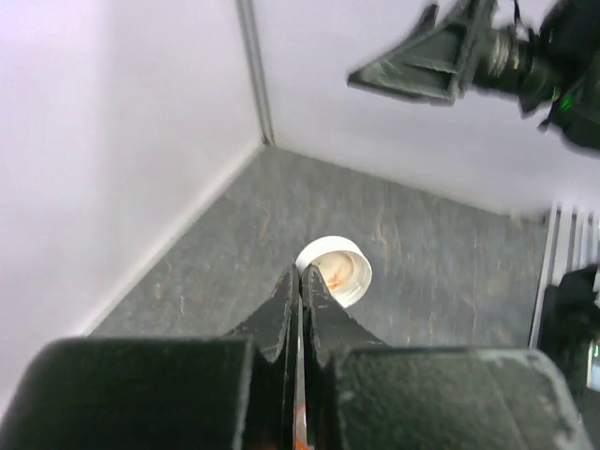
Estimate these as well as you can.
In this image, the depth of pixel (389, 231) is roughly 786 millimeters.
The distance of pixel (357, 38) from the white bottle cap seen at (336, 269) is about 705 millimeters.
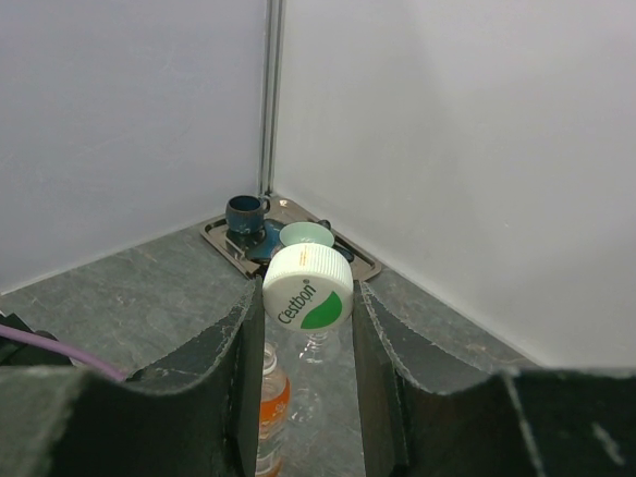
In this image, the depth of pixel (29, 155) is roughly 717 millimeters.
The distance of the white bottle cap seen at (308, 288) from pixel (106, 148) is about 808 millimeters.
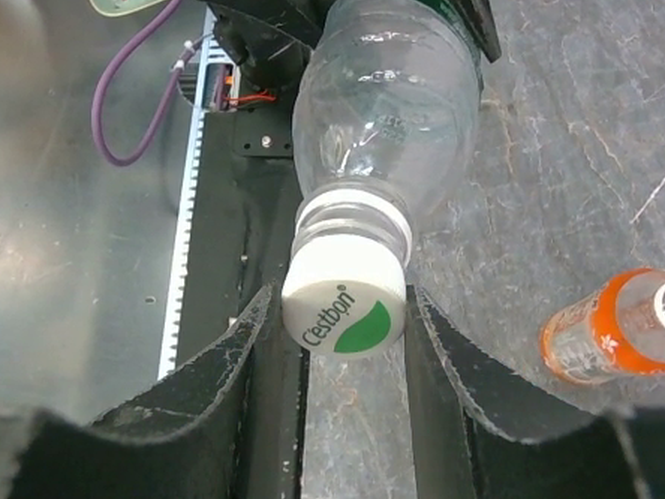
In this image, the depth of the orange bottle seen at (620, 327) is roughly 335 millimeters.
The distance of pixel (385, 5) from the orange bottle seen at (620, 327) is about 237 millimeters.
